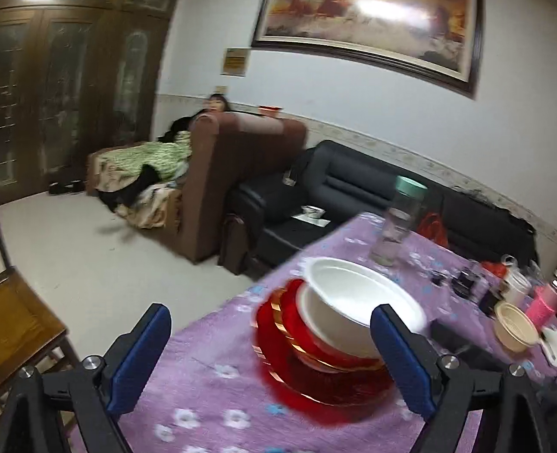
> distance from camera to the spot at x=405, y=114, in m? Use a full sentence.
The distance from the camera to the spot at x=405, y=114 is 1.61 metres.
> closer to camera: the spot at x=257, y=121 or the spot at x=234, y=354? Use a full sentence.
Checking the spot at x=257, y=121 against the spot at x=234, y=354, the one with less depth is the spot at x=234, y=354.
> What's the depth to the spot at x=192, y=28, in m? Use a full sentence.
The distance between the camera and the spot at x=192, y=28 comes out to 2.30 metres.
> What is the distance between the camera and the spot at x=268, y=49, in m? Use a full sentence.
The photo places the spot at x=268, y=49 at a depth of 1.97 metres.
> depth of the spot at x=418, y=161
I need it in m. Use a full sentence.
From the viewpoint of this photo, the spot at x=418, y=161 is 1.65 metres away.
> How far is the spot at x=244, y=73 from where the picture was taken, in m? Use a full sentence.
In camera coordinates, the spot at x=244, y=73 has a depth of 2.16 metres.
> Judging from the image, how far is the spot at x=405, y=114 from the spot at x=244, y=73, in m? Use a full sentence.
The direct distance between the spot at x=405, y=114 and the spot at x=244, y=73 works out to 1.48 metres.
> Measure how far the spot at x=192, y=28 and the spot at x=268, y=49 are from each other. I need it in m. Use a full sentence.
From the spot at x=192, y=28 to the spot at x=268, y=49 it is 1.20 metres.
